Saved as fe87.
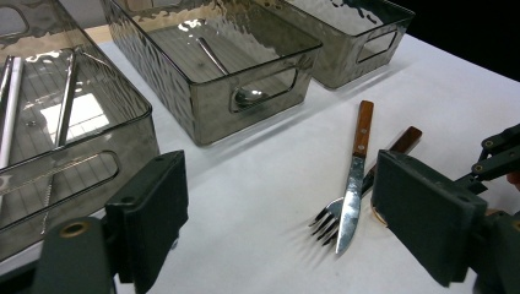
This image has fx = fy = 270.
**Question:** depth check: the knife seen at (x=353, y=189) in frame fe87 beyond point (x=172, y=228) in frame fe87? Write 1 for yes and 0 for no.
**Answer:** 1

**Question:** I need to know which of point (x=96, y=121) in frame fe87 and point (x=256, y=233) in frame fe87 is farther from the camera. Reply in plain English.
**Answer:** Point (x=96, y=121) in frame fe87, by depth.

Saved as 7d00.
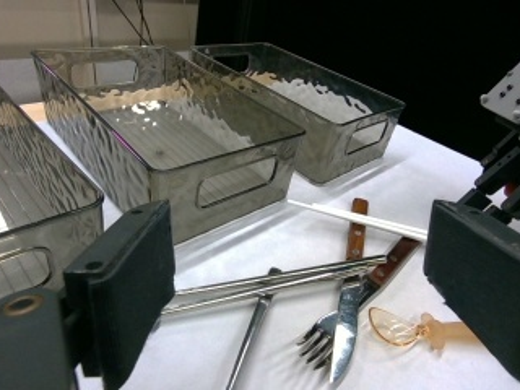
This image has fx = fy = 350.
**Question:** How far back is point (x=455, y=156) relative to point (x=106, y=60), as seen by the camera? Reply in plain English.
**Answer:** That's about 10.1 centimetres.

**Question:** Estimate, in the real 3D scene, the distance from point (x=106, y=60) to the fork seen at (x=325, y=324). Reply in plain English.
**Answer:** I get 38.3 centimetres.

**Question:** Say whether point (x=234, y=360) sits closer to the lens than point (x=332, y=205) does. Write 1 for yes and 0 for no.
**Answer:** 1

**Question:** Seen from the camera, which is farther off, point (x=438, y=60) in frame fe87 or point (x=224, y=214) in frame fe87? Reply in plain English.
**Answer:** I think point (x=438, y=60) in frame fe87.

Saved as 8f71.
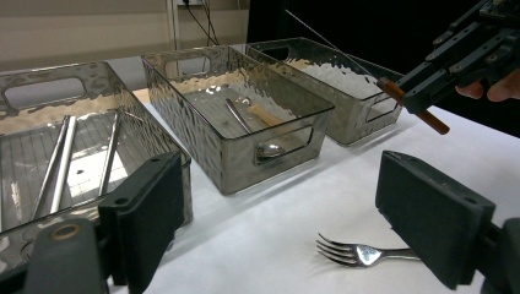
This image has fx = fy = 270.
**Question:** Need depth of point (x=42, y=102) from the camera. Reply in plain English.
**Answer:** Around 37.0 centimetres.

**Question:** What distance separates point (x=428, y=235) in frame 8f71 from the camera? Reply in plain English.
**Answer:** I'd estimate 7.8 centimetres.

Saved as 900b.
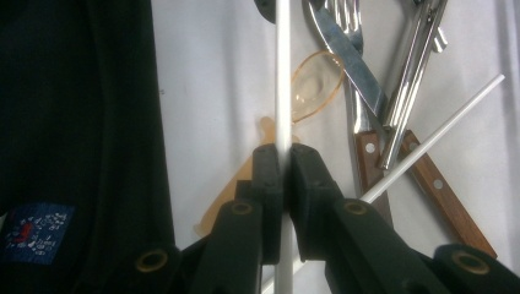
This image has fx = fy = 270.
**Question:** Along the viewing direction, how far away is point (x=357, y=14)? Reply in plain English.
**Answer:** Roughly 17.1 centimetres.

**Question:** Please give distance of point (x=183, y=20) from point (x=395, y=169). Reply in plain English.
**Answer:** About 15.9 centimetres.

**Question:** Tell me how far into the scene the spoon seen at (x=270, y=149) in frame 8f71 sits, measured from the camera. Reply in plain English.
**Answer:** Estimated at 32.9 centimetres.

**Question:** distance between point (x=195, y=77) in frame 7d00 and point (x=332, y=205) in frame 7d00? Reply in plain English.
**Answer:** About 22.7 centimetres.

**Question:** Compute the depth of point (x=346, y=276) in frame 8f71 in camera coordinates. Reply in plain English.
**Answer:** That's 22.7 centimetres.

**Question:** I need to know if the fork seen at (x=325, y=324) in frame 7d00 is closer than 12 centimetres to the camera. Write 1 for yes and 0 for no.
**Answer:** 0

